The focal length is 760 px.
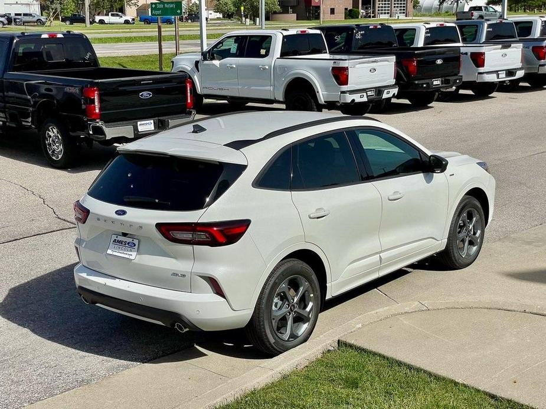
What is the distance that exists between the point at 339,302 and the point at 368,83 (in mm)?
10956

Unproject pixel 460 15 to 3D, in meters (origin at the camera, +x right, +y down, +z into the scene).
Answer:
(13.08, -13.18, 53.09)

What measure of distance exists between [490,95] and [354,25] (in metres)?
4.84

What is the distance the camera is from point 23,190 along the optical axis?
10.8 meters

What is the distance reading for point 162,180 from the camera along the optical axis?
5.20 m

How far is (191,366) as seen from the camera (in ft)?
17.3

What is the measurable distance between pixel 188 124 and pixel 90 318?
1767 millimetres

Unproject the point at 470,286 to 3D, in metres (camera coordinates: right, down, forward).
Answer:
(1.72, 0.71, 6.66)

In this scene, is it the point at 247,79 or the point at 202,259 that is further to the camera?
the point at 247,79

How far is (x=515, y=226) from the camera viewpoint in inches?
345

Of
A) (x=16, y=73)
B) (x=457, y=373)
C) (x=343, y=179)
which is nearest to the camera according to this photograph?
(x=457, y=373)

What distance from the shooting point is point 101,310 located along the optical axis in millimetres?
6336

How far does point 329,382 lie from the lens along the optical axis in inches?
187

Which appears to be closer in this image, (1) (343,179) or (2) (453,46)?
(1) (343,179)

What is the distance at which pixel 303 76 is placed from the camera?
54.8 feet

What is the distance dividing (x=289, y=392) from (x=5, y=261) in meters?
4.19

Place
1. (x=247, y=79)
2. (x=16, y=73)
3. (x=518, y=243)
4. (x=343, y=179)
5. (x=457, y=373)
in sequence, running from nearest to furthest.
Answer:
(x=457, y=373), (x=343, y=179), (x=518, y=243), (x=16, y=73), (x=247, y=79)

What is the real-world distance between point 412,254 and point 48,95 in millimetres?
7504

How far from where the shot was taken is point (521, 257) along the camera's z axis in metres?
7.48

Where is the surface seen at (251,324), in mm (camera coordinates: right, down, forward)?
(-146, 805, 5109)

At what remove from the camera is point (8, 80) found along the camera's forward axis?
41.8ft

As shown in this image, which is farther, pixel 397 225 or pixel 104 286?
pixel 397 225

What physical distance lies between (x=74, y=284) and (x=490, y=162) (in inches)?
307
